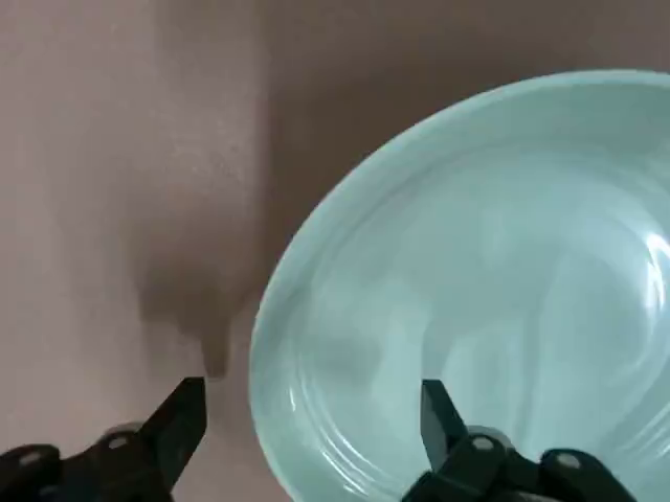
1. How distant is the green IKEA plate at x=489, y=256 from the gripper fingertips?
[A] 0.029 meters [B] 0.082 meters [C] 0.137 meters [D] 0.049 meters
B
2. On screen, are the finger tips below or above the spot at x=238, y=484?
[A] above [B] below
A
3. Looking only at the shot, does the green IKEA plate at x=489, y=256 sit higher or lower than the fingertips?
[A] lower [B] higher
B
